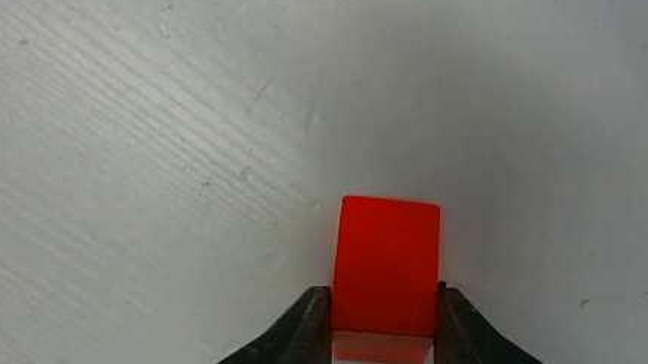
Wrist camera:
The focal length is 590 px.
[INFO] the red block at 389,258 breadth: 0.024 metres.
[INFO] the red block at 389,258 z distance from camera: 0.138 metres.
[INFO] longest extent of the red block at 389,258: 0.042 metres.
